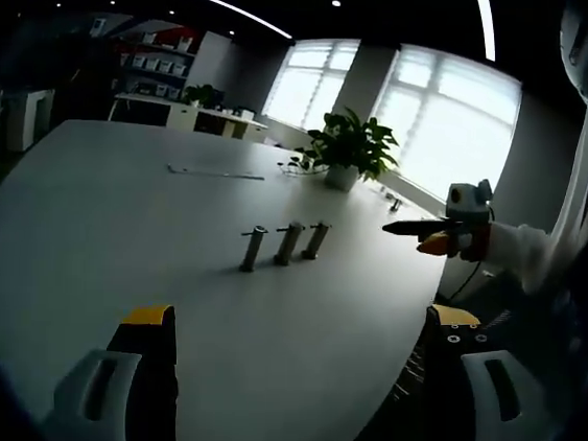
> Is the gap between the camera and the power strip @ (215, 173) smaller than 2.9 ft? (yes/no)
yes
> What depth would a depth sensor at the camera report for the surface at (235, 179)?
1.9 ft
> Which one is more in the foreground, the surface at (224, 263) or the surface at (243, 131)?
the surface at (224, 263)
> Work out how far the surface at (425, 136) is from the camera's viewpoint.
6.9 ft
